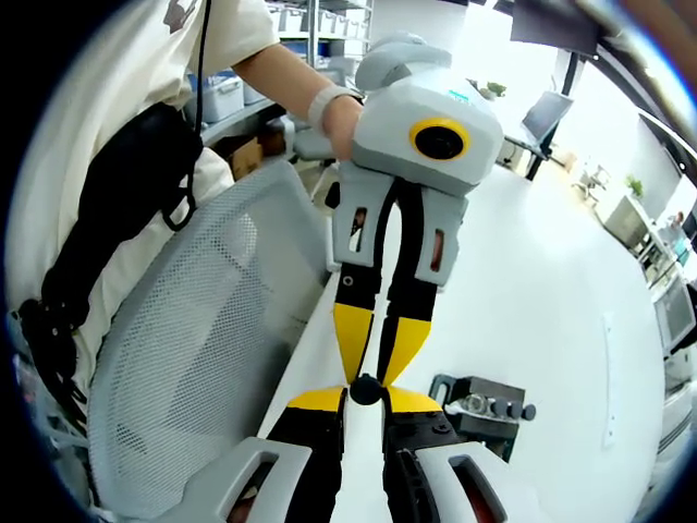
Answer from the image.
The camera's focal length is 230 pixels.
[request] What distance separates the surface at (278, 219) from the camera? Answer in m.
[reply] 0.256
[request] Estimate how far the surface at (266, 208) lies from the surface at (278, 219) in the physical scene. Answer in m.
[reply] 0.022
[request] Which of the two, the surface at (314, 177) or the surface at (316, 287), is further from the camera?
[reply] surface at (314, 177)
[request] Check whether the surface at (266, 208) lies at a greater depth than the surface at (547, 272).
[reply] nope
